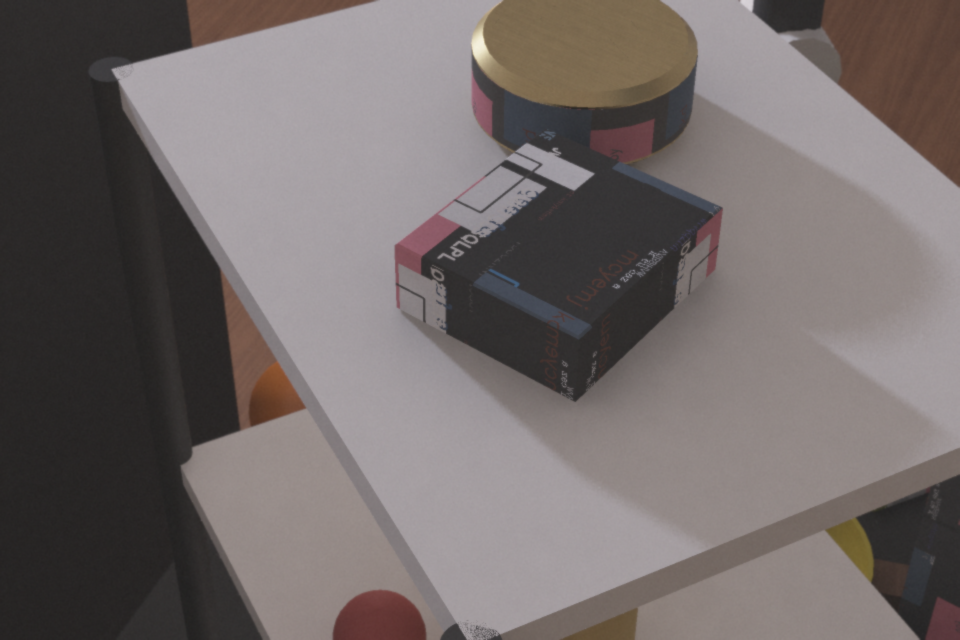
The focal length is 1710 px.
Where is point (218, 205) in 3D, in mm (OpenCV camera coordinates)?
(-94, -41, 617)

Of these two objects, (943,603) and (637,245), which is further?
(943,603)

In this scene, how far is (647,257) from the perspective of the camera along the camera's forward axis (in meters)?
0.552

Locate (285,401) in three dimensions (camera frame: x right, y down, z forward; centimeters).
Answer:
(-12.5, 5.2, 109.8)

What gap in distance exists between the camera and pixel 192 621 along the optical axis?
0.903 m

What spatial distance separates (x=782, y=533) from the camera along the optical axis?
1.675ft

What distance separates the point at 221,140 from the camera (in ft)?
2.123

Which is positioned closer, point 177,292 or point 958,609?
point 958,609

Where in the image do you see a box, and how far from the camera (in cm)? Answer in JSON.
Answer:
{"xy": [557, 261], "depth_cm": 55.0}

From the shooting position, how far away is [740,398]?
0.544m

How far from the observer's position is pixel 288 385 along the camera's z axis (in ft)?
3.619

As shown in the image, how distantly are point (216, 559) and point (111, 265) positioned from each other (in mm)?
457

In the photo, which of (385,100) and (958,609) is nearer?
(385,100)

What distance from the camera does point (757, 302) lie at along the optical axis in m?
0.579

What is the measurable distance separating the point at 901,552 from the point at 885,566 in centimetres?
4.7

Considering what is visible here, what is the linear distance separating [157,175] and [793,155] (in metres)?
0.950

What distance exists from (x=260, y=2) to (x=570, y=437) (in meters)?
2.385

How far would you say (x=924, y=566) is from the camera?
0.921 metres
